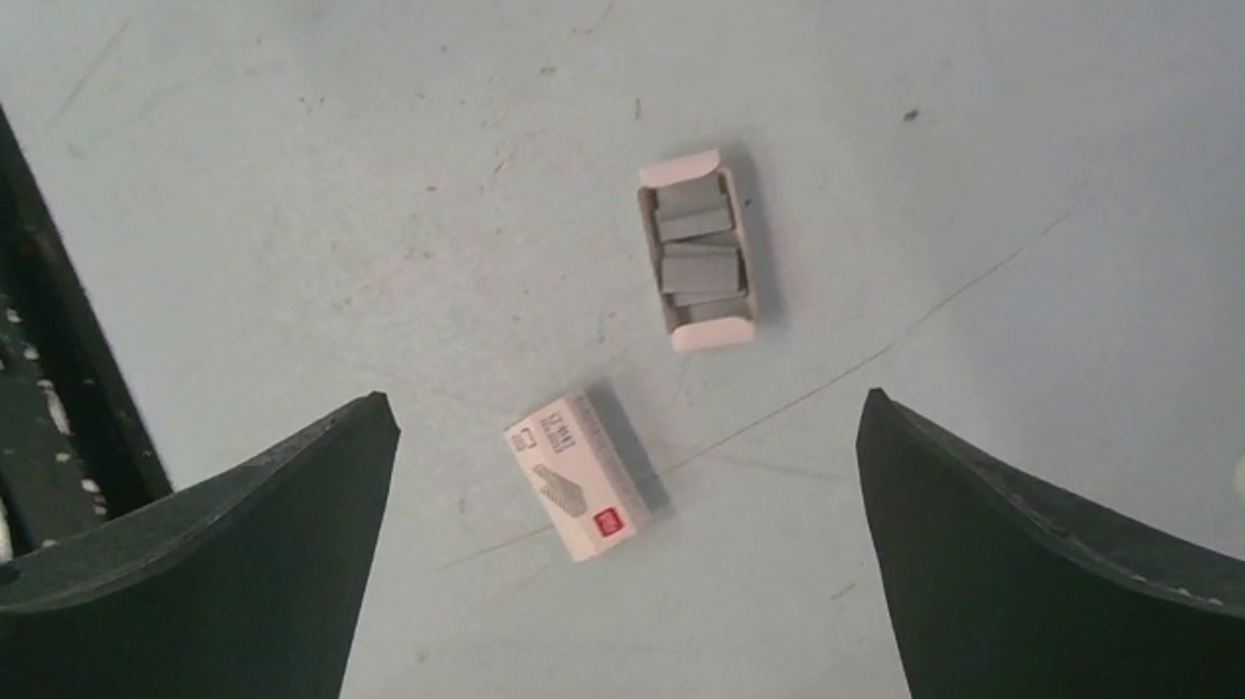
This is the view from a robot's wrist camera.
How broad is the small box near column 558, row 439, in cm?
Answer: About 3.0 centimeters.
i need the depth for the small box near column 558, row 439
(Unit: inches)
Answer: About 11.7 inches.
